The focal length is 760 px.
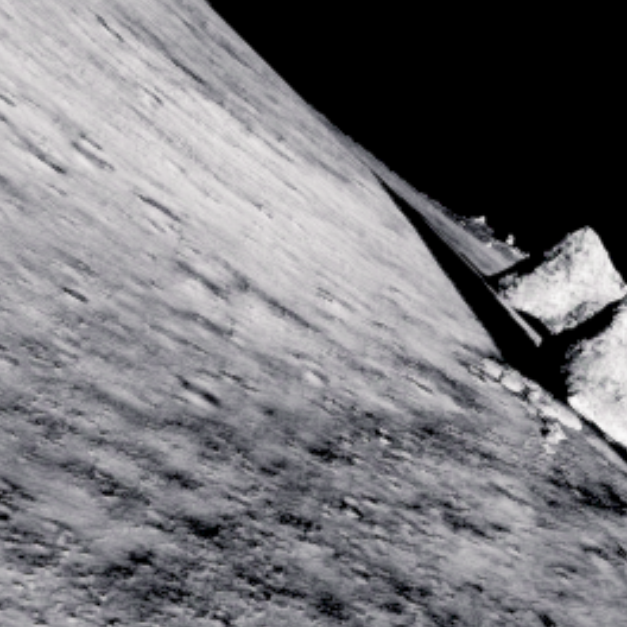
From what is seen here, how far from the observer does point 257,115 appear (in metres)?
32.9

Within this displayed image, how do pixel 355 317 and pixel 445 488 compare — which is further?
pixel 355 317

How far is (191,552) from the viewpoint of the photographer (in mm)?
10898

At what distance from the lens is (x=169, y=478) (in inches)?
474

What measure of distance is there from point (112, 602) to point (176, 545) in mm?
1585

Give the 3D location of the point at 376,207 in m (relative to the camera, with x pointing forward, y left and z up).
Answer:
(35.86, -3.18, 4.90)

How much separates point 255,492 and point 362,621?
9.06 ft

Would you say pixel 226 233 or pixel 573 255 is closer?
pixel 226 233

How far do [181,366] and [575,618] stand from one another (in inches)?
388

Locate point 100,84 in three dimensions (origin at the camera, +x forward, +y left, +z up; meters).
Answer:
(23.37, 5.72, 6.43)

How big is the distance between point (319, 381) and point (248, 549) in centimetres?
673

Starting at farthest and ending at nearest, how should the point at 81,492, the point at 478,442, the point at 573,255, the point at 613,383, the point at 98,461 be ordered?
the point at 573,255 → the point at 613,383 → the point at 478,442 → the point at 98,461 → the point at 81,492

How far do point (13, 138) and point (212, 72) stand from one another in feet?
53.7

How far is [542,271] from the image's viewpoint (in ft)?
132

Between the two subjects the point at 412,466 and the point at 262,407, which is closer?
the point at 262,407

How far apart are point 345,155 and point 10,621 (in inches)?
1379

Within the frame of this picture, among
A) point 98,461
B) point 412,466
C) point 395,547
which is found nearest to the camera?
point 98,461

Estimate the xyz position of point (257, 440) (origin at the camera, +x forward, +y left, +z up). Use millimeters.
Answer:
(14358, 912, -2362)

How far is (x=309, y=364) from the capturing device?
18416 millimetres

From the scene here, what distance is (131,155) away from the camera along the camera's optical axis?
838 inches

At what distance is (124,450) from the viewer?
12.0 metres

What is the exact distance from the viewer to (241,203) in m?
24.0

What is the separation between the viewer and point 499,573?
1545cm
